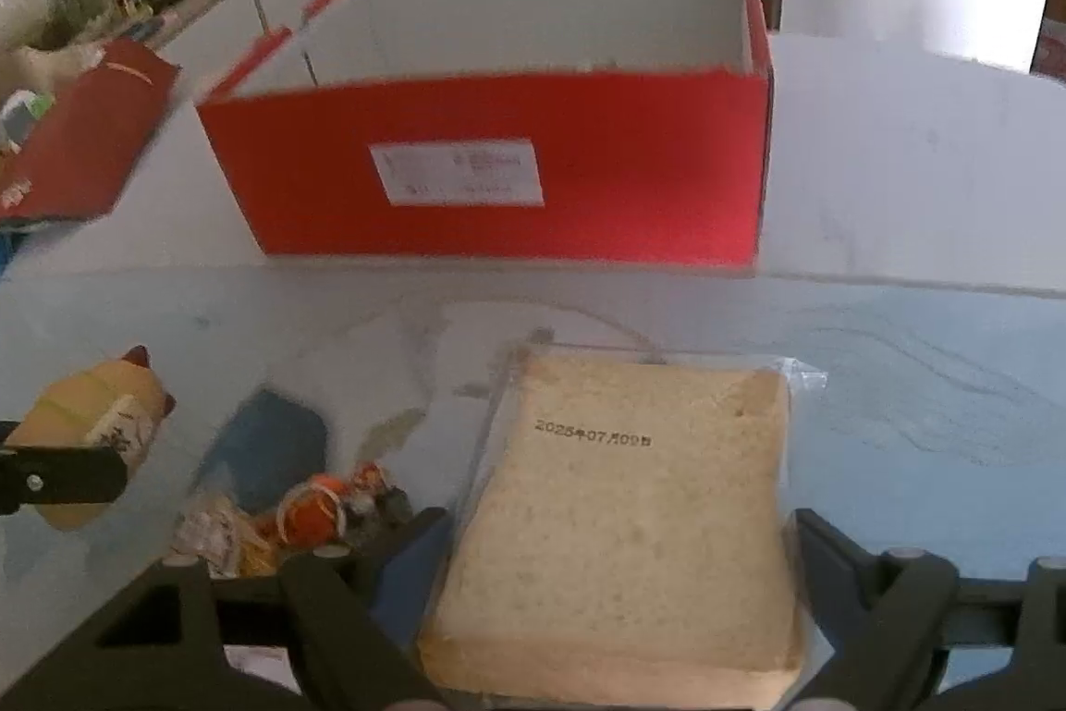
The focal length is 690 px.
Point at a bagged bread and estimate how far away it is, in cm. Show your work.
Position in the image: (618, 564)
Endpoints: (469, 520), (784, 545)
Span in the image = sqrt((784 - 469)**2 + (545 - 520)**2) = 316 px
Real span ~ 6.3 cm
Distance = focal length * real span / span in the image = 690 * 6.3 / 316 = 13.8 cm
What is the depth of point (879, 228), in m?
0.344
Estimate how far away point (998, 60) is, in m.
1.071
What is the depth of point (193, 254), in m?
0.376
